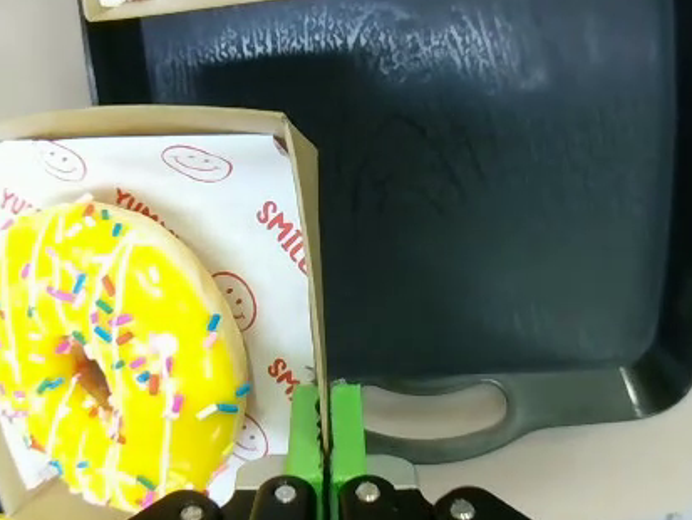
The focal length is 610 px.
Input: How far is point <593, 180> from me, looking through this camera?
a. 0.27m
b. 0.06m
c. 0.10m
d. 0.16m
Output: a.
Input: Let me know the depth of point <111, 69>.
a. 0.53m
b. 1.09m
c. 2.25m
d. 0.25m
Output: d.
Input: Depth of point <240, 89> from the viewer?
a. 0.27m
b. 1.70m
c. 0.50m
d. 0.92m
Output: a.
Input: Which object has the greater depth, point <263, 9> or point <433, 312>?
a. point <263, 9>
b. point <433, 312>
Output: b.
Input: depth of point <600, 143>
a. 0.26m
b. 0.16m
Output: a.
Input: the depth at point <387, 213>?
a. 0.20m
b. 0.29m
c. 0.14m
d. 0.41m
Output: b.
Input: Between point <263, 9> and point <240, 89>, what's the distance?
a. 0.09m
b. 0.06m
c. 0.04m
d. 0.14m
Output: c.
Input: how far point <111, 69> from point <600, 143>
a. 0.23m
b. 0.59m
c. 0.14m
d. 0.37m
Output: a.
